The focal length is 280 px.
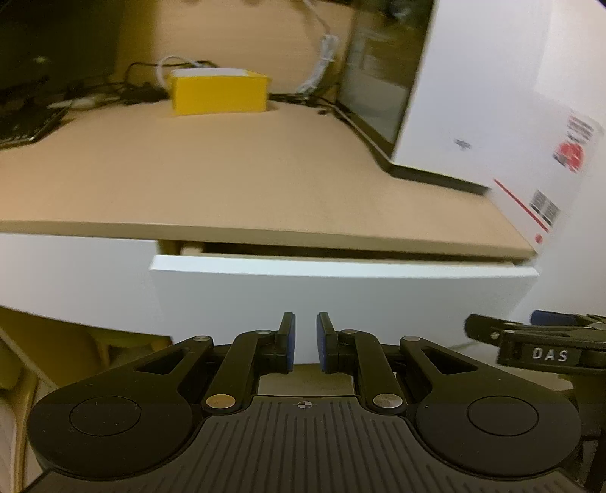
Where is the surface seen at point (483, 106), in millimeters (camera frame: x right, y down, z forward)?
(232, -203, 275)

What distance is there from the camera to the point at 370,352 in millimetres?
86

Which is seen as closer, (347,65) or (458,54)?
(458,54)

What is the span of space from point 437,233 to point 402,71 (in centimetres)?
21.2

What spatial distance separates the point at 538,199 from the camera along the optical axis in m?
0.283

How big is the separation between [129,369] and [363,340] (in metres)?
0.077

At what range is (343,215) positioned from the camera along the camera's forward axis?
0.255 meters

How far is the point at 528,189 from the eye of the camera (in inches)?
11.69

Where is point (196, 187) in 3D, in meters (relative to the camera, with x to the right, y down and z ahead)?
(-0.102, -0.071, 0.249)

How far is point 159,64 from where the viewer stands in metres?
0.475

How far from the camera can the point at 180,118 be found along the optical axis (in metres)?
0.421

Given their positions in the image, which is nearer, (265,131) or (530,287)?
(530,287)

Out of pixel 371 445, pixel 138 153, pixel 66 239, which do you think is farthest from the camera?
pixel 138 153

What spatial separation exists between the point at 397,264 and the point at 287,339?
0.565 feet

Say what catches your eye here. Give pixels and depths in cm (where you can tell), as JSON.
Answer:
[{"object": "keyboard", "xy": [22, 128]}, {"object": "wooden desktop", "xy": [227, 182], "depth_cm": 26.6}]

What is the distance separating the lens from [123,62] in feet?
1.465

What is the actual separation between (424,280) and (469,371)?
0.609 feet

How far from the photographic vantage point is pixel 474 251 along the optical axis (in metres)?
0.273
